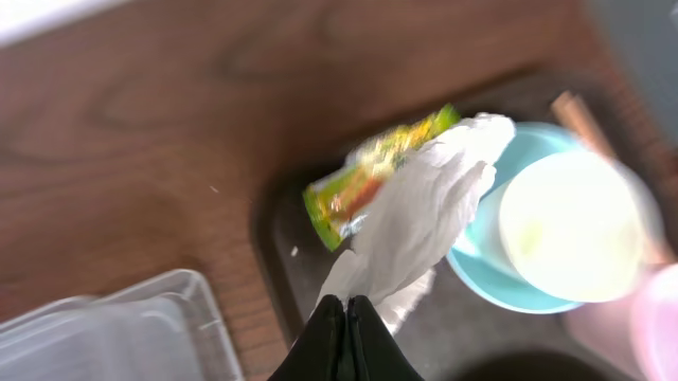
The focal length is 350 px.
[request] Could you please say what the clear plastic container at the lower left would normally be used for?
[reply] Storing or holding things
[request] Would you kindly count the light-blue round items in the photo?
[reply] There is one light-blue round item.
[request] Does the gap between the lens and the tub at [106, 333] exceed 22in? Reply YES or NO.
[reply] NO.
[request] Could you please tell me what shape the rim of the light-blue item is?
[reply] Round
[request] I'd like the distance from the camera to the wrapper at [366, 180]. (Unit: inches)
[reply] 10.4
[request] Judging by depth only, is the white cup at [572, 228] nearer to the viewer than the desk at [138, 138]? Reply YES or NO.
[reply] YES.
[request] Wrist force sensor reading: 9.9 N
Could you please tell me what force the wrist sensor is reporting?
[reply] 9.9 N
